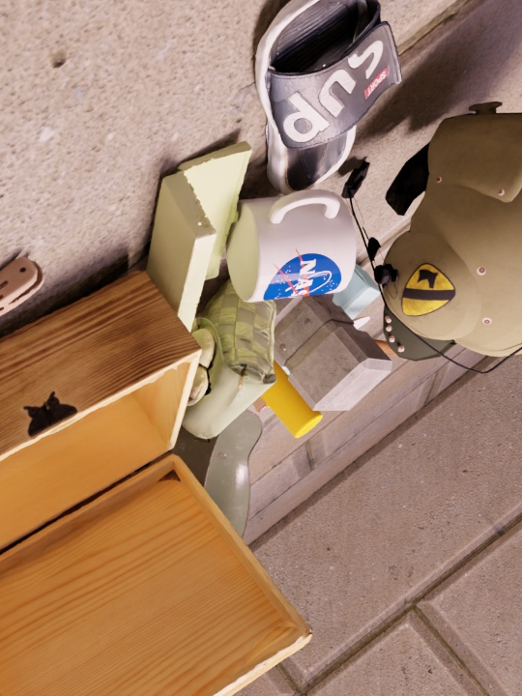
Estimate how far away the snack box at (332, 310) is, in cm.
118.2
